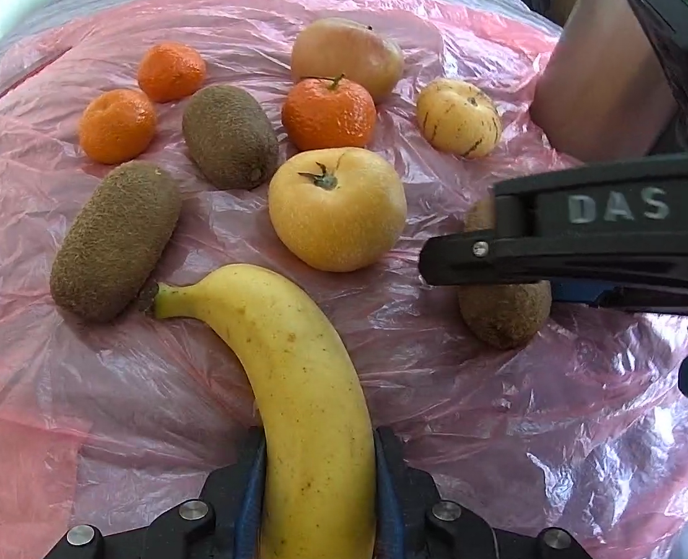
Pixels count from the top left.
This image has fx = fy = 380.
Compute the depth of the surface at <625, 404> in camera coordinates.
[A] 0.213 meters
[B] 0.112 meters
[B] 0.112 meters
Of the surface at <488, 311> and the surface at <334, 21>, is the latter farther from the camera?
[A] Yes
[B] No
[A] Yes
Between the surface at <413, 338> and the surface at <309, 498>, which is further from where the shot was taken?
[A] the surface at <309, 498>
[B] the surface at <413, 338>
[B] the surface at <413, 338>
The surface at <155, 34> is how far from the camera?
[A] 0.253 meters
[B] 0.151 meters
[A] 0.253 meters
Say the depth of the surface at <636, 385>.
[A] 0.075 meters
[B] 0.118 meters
[B] 0.118 meters
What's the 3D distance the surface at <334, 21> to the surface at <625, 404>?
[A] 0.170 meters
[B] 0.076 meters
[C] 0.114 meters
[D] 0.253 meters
[D] 0.253 meters
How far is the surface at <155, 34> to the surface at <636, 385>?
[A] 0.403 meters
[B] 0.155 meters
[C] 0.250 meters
[A] 0.403 meters
